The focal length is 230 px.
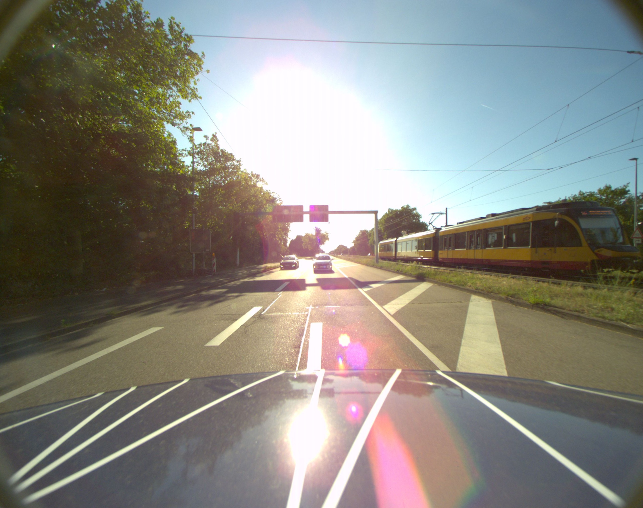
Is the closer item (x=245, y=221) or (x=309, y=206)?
(x=309, y=206)

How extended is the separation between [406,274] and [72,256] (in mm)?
16226

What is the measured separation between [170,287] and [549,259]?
18630 millimetres

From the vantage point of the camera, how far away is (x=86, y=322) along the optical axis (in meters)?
5.66

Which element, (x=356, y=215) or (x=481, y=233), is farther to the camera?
(x=356, y=215)

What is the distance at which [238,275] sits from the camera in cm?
1694

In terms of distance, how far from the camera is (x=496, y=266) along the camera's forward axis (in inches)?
558

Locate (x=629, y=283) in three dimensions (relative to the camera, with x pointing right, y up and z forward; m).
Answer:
(13.55, -1.19, 9.97)

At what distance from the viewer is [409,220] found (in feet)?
252

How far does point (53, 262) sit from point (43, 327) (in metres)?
3.87

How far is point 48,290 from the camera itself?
25.2 ft

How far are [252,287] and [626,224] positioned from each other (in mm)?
16593

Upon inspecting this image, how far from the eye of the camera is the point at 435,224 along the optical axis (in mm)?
24534

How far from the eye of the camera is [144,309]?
7039 millimetres

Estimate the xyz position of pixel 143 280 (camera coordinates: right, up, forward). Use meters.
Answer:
(-9.18, -1.22, 11.53)

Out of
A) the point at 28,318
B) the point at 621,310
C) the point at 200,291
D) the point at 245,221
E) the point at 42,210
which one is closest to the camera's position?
the point at 621,310

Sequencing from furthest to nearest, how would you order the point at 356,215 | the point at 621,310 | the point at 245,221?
1. the point at 245,221
2. the point at 356,215
3. the point at 621,310

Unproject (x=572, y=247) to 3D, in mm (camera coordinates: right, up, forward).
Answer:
(10993, 393, 9947)

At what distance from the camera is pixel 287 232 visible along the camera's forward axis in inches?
2595

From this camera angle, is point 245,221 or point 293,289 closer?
point 293,289

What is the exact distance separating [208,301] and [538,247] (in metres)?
15.9

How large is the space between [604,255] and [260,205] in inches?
1117

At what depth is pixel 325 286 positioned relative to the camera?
11.9 metres
